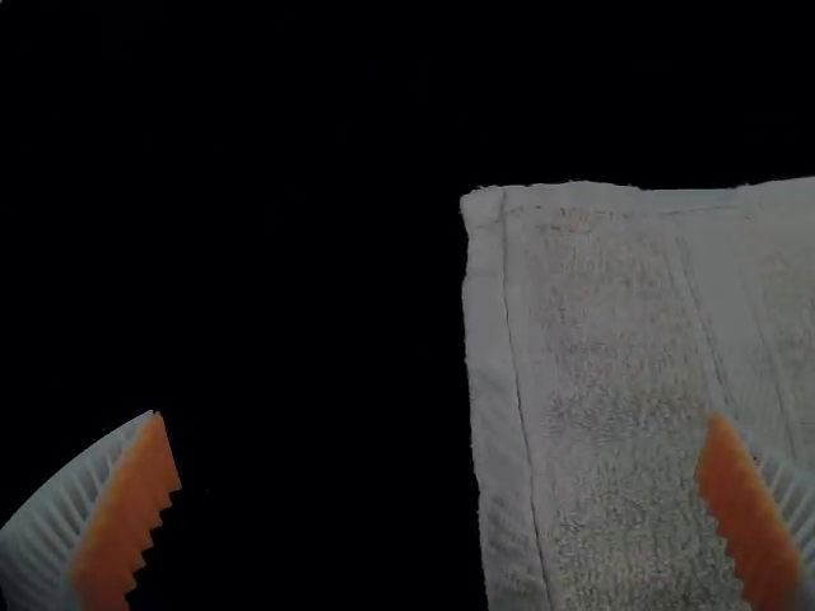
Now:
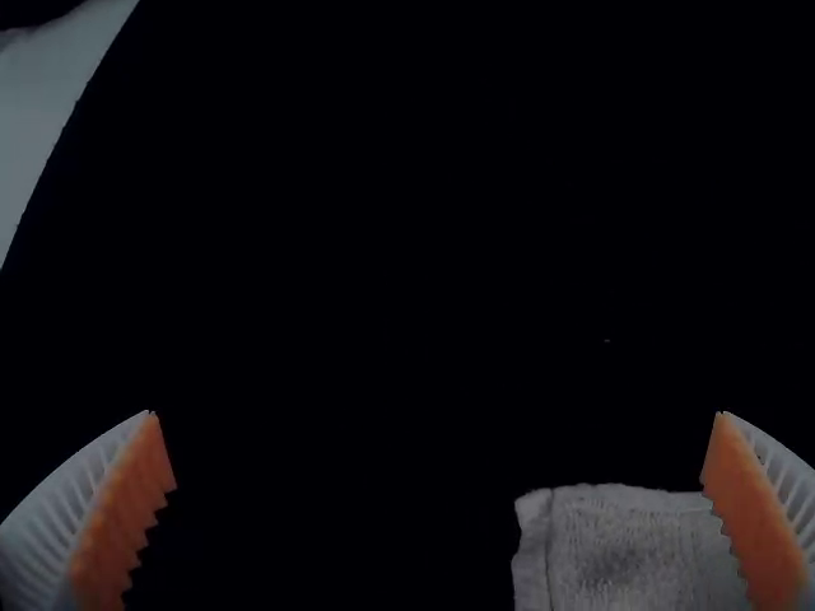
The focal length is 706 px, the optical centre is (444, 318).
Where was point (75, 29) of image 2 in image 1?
out of view
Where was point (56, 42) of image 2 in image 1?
out of view
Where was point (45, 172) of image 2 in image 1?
out of view
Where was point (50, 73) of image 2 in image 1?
out of view
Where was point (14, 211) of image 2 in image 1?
out of view
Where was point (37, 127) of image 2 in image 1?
out of view
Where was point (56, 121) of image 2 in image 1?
out of view
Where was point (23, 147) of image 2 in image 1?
out of view
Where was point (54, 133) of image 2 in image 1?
out of view
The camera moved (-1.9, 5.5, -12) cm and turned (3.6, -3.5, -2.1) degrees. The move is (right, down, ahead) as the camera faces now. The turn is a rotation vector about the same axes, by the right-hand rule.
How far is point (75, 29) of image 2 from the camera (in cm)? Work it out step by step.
Same point in image 1: out of view, so can't triangulate
Estimated depth ≈ 53.1 cm
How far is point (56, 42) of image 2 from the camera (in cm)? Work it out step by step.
Same point in image 1: out of view, so can't triangulate
Estimated depth ≈ 52.4 cm
